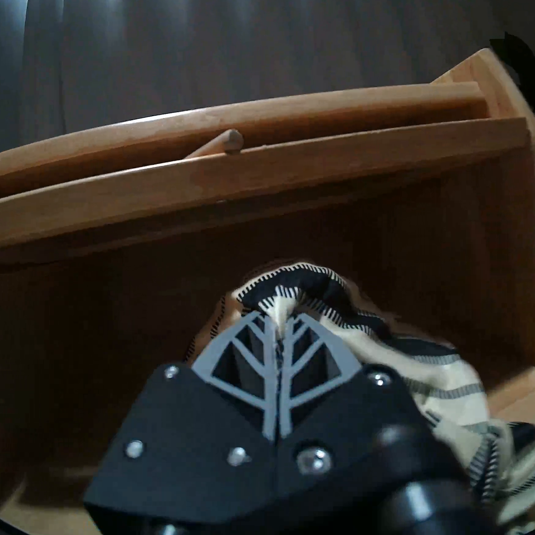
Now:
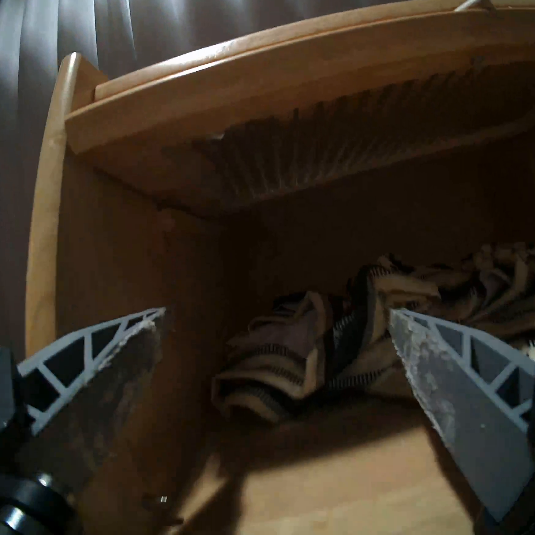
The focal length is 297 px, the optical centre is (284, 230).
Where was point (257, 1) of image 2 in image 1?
out of view
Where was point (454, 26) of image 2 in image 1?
[180, 176]
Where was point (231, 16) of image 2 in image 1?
[166, 4]
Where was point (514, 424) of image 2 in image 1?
on the gripper
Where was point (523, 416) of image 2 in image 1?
on the gripper
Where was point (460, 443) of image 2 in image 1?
on the gripper
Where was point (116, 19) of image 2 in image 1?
out of view
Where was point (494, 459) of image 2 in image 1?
on the gripper
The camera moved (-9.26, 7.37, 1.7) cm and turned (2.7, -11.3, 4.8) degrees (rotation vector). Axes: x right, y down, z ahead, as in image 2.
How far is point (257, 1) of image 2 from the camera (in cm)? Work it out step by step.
In image 1: out of view, so can't triangulate
Depth: about 106.8 cm
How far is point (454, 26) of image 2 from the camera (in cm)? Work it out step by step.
In image 1: (180, 176)
Lens distortion: too large to triangulate
Depth: about 11.1 cm
